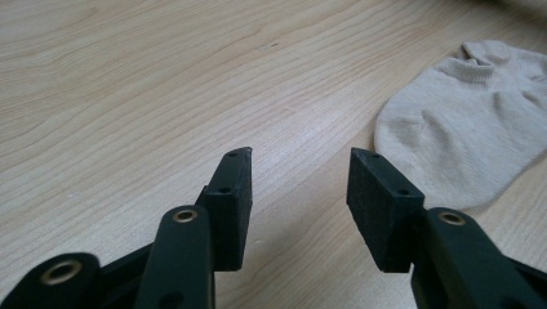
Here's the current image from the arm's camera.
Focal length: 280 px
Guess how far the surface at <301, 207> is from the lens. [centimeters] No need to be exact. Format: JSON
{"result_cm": 14}
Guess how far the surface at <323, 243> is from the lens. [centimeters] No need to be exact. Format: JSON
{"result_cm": 13}
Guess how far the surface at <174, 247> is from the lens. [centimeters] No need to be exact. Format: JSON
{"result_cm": 6}
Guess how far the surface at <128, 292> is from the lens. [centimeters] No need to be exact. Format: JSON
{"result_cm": 6}
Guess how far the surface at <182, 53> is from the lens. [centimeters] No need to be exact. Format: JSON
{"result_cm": 20}
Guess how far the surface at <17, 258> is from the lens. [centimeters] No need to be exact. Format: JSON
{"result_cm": 12}
